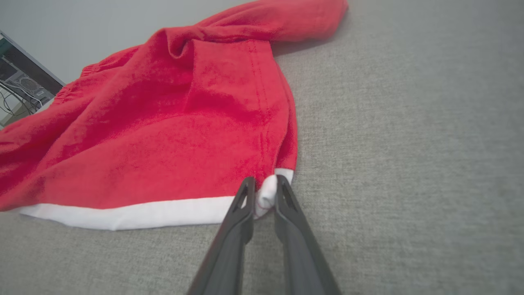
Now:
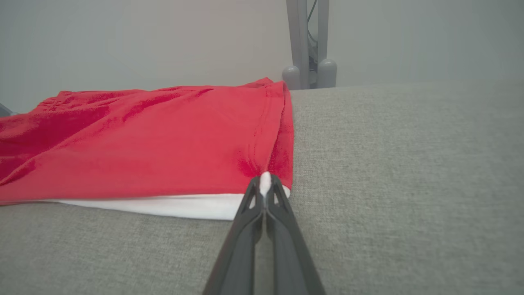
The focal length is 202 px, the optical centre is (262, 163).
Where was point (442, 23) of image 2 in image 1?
out of view
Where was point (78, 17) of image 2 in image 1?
out of view
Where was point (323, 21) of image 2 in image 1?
out of view
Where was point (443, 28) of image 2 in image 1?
out of view
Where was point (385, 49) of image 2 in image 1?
out of view
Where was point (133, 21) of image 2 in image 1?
out of view
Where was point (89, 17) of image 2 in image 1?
out of view
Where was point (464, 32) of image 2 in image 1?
out of view
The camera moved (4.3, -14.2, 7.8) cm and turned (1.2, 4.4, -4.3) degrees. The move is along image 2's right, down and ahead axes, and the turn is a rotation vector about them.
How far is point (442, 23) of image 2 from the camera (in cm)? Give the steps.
In image 1: out of view, so can't triangulate
Depth by eye ≈ 33.5 cm
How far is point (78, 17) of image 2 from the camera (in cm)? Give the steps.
In image 1: out of view, so can't triangulate
Depth by eye ≈ 40.3 cm
